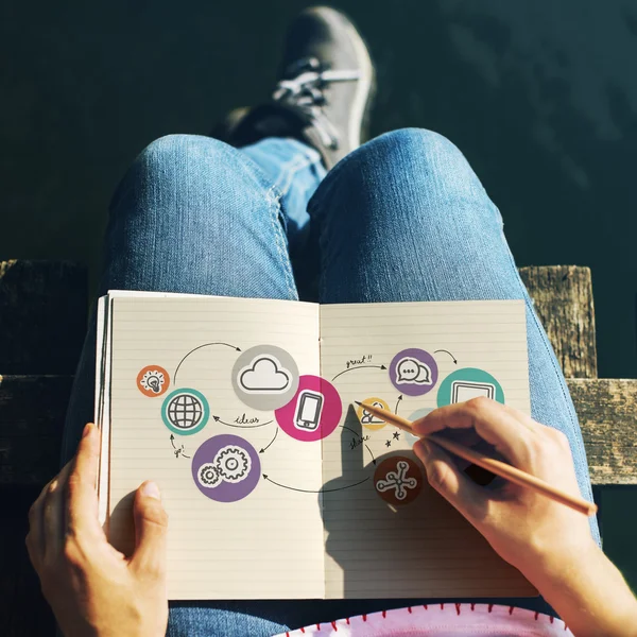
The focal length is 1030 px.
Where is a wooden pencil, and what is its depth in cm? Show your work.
Location: (488, 463)
Edges: (355, 401), (595, 512)
Size in the image = sqrt((595 - 355)^2 + (512 - 401)^2) = 264 px
True size ≈ 16.6 cm
Distance = focal length * true size / size in the image = 1030 * 16.6 / 264 = 64.8 cm
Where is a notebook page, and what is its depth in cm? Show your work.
Location: (209, 461)
Edges: (184, 297), (254, 597)
Size in the image = sqrt((254 - 184)^2 + (597 - 297)^2) = 308 px
True size ≈ 21.2 cm
Distance = focal length * true size / size in the image = 1030 * 21.2 / 308 = 70.9 cm
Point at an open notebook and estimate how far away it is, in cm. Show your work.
Location: (299, 441)
Edges: (96, 415), (529, 409)
Size in the image = sqrt((529 - 96)^2 + (415 - 409)^2) = 433 px
True size ≈ 30.0 cm
Distance = focal length * true size / size in the image = 1030 * 30.0 / 433 = 71.4 cm
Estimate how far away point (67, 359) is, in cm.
87.6
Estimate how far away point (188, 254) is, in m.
0.77
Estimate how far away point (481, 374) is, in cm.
72.3
